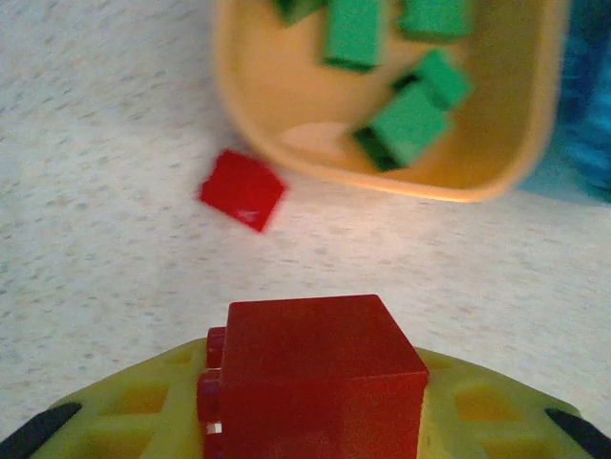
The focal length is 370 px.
To end up at the orange-yellow bin near (298,107), should the green lego near (410,123) be nudged left or right?
left
Is the green lego near (410,123) narrow enough to fit between gripper fingers that open to 1.4cm? Yes or no?
no
